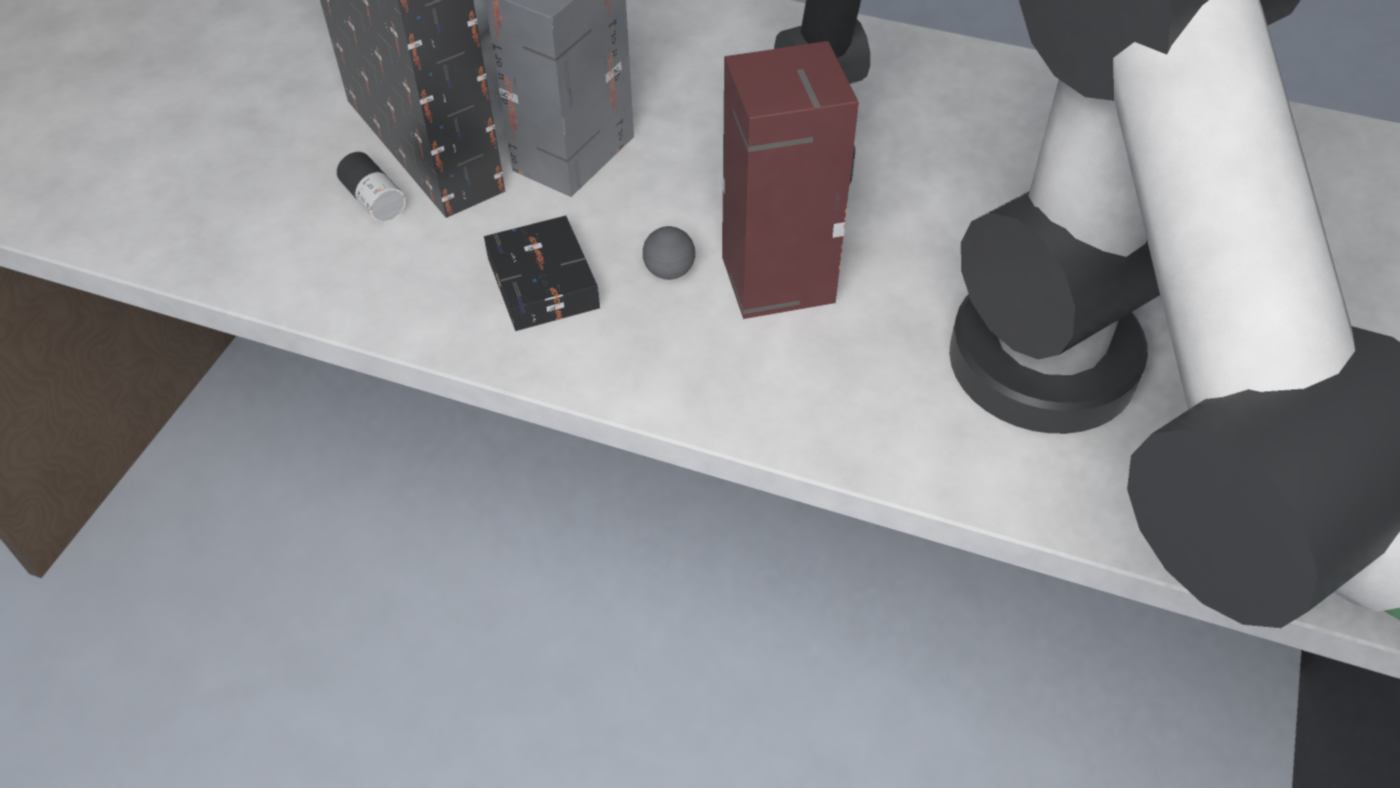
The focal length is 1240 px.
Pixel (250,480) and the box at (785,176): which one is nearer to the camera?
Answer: the box at (785,176)
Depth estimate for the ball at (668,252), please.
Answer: 0.977 metres
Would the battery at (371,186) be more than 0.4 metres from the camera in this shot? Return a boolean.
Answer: true
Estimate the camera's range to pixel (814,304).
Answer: 0.986 metres
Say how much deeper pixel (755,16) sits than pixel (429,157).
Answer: 0.228 metres
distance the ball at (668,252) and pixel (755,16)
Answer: 0.382 metres
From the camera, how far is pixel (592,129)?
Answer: 1.054 metres
